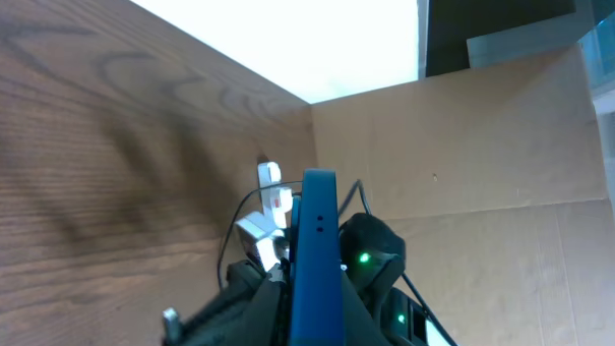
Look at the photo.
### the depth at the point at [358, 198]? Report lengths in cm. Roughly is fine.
107

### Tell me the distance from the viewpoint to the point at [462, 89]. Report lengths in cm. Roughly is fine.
93

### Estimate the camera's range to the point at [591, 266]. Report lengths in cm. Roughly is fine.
83

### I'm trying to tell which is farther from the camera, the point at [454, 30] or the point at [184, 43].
point at [454, 30]

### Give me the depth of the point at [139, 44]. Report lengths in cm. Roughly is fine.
43

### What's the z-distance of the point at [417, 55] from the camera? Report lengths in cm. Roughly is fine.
78

